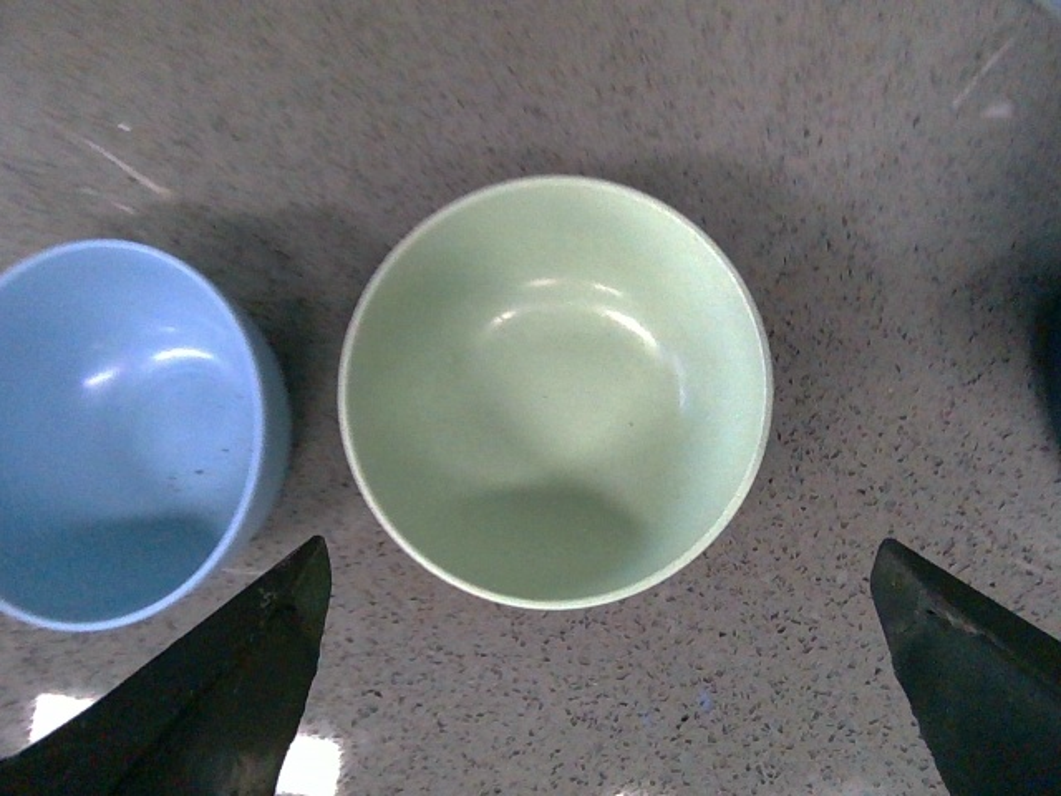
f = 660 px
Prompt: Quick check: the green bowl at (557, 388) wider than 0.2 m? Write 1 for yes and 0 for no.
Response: 0

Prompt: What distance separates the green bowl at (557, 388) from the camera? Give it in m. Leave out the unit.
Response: 0.252

